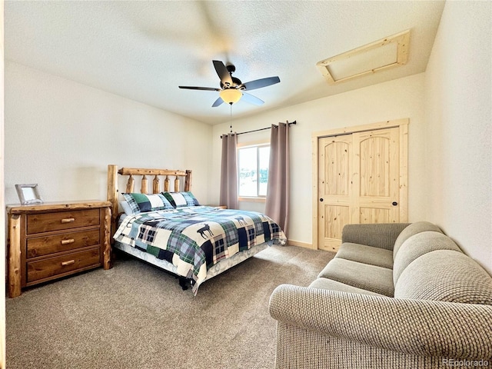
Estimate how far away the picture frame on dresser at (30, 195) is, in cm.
238.3
